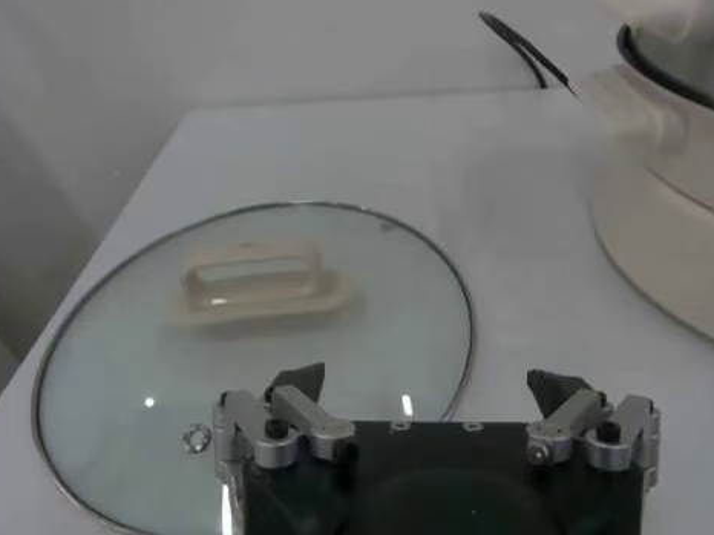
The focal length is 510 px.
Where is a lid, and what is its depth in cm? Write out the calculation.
Location: (284, 287)
Edge pixels: (46, 459), (444, 256)
Size in the image = sqrt((444 - 46)^2 + (459 - 256)^2) = 447 px
True size: about 28.2 cm
Distance = focal length * true size / size in the image = 510 * 28.2 / 447 = 32.2 cm
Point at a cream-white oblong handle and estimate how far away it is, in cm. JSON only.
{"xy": [641, 123], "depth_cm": 28.6}
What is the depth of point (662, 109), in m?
0.283
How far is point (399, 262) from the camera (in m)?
0.390
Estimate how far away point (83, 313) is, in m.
0.359
